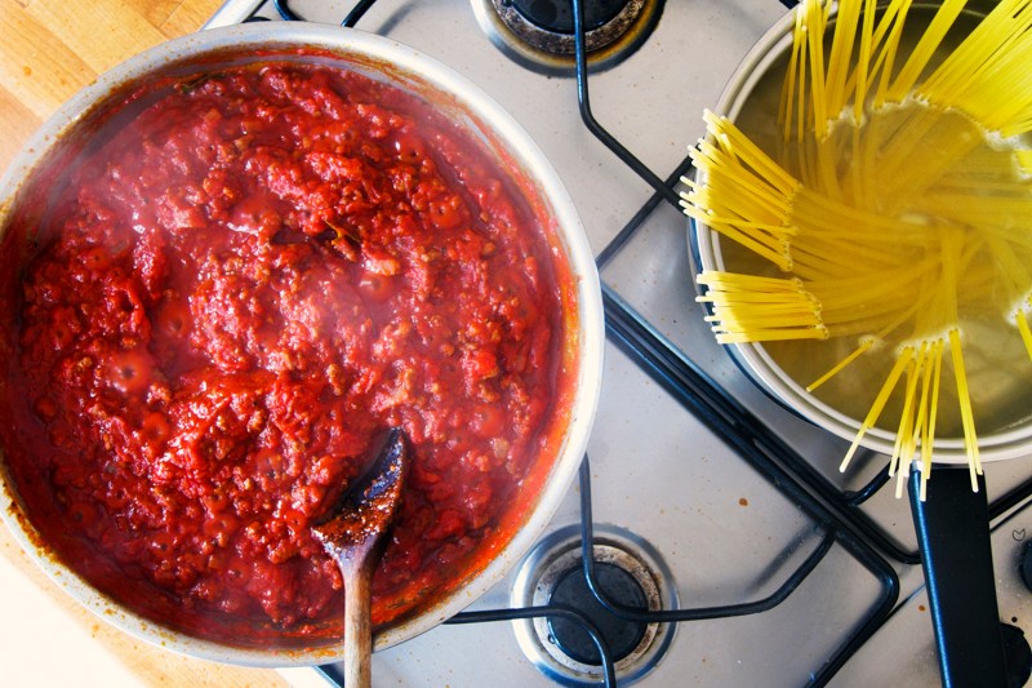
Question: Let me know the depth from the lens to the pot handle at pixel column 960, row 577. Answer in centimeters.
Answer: 53.0 cm

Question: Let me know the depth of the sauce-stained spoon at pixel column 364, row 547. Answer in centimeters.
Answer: 52.3 cm

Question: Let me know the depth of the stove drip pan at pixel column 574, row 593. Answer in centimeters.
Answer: 58.4 cm

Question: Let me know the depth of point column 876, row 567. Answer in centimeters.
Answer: 58.5 cm

